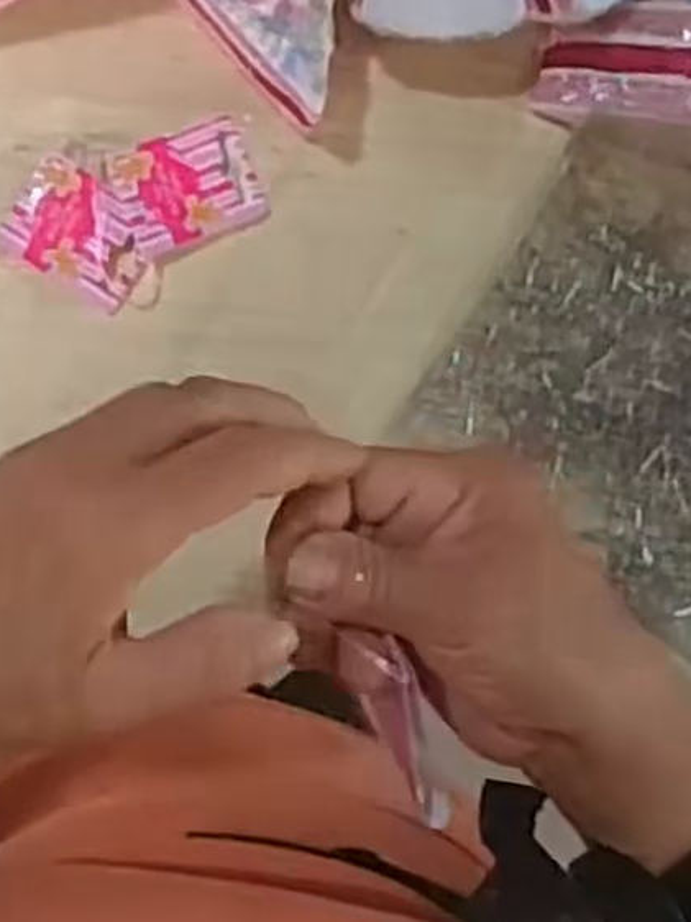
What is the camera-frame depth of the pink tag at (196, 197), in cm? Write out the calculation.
Opposite edges: (109, 185), (244, 133)
Real size across the line of sight ≈ 6.1 cm
Size in the image = √((244 − 109)² + (185 − 133)²) = 145 px
Focal length ≈ 1210 px
Distance from the camera = focal length × real size / size in the image = 1210 × 6.1 / 145 = 50.9 cm
